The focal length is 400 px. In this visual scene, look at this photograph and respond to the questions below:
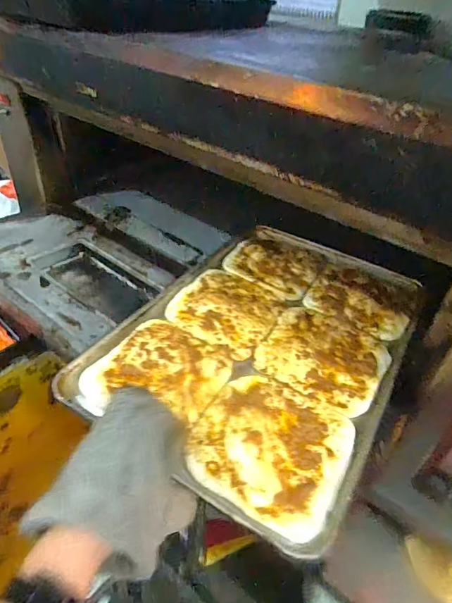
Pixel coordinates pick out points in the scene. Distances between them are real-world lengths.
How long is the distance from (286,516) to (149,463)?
0.182m

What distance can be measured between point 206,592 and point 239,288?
2.856ft

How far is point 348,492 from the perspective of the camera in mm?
469

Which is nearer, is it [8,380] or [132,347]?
[132,347]

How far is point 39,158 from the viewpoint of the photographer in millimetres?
969

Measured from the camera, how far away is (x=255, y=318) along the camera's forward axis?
695 millimetres

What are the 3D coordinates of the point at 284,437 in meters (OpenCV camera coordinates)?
(0.078, 0.180, 0.535)

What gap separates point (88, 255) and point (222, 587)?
3.102ft

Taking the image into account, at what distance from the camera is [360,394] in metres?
0.593

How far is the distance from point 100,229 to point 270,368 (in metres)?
0.569

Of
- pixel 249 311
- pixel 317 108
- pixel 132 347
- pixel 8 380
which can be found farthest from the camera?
pixel 8 380

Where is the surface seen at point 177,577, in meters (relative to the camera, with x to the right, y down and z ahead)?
(-0.131, 0.750, 1.098)

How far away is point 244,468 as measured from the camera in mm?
484

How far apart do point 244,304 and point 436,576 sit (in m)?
0.554

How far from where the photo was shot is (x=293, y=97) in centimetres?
46.6

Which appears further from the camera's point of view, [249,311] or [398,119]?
[249,311]

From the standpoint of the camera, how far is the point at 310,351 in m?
0.640

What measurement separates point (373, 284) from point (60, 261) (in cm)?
65.8

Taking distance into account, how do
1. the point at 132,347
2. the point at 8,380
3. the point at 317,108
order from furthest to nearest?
the point at 8,380
the point at 132,347
the point at 317,108

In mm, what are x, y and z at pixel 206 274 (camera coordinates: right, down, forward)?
(-38, -53, 784)

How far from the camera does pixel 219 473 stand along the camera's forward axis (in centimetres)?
48.2

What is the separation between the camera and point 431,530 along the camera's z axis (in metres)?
0.667
